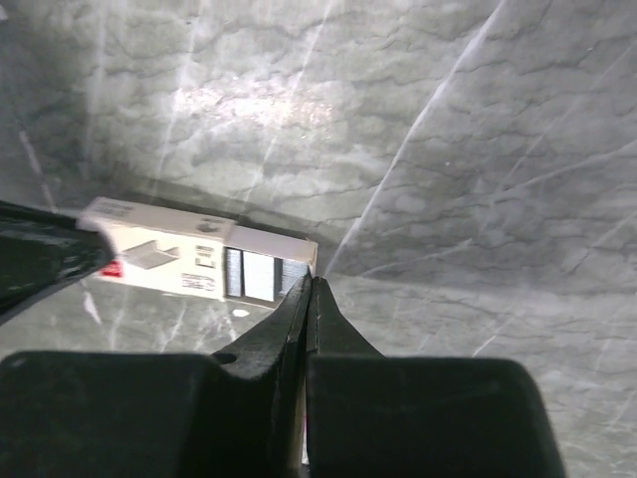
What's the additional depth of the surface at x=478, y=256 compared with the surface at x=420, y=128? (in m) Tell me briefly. Close to 0.022 m.
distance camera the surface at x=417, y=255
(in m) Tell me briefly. Depth: 0.150 m.
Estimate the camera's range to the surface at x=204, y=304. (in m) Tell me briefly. Maybe 0.189 m.
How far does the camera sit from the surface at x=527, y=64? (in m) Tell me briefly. 0.107 m or so.
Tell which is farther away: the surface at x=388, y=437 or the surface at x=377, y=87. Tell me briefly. My answer is the surface at x=377, y=87.
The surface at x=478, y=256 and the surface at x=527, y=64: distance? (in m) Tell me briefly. Looks like 0.066 m.
